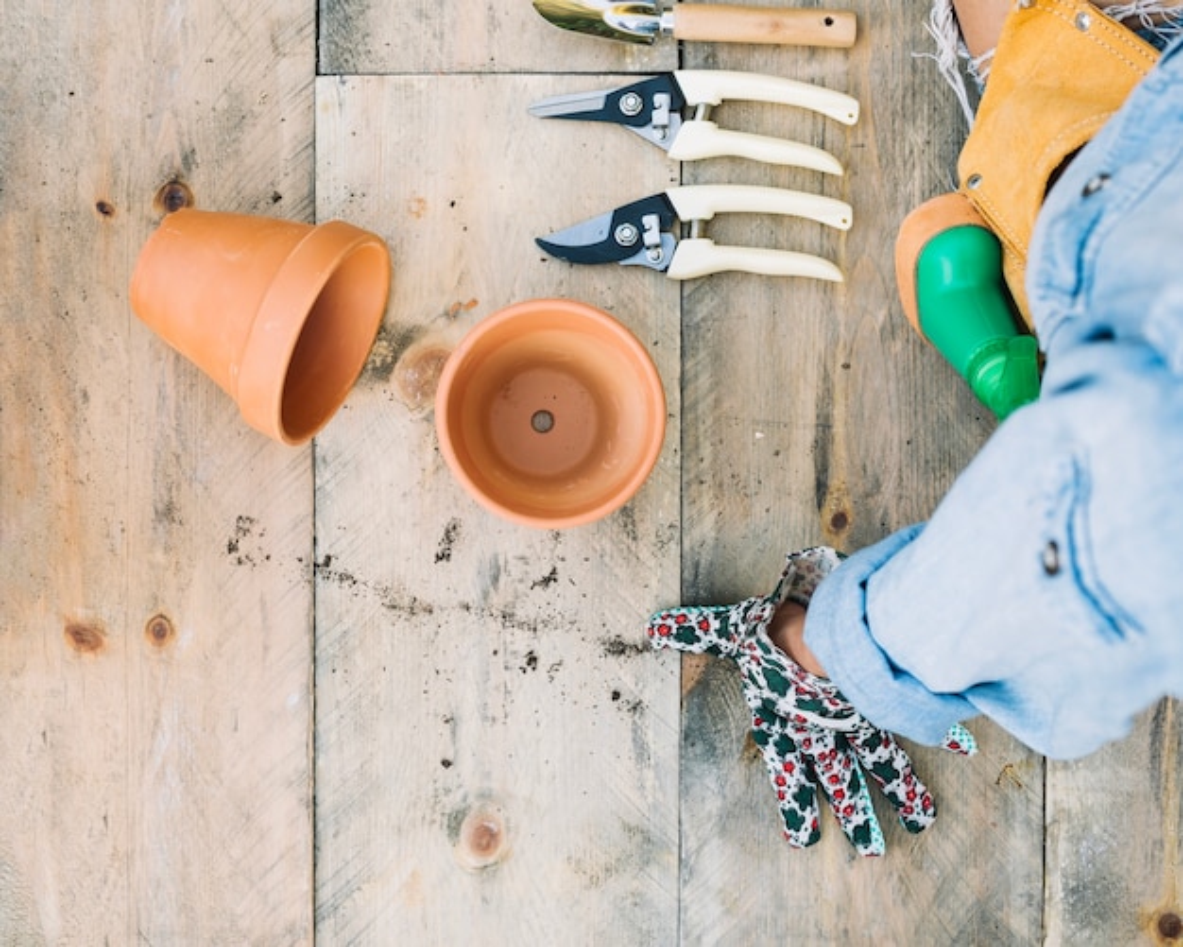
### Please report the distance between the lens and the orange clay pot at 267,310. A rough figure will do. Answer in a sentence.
I'd estimate 90 cm.

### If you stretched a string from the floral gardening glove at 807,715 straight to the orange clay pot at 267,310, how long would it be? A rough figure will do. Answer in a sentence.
The distance is about 40 cm.

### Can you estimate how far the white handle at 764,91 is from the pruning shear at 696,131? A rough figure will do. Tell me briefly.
Estimated: 5 cm.

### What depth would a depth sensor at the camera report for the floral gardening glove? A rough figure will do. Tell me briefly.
Looks like 100 cm.

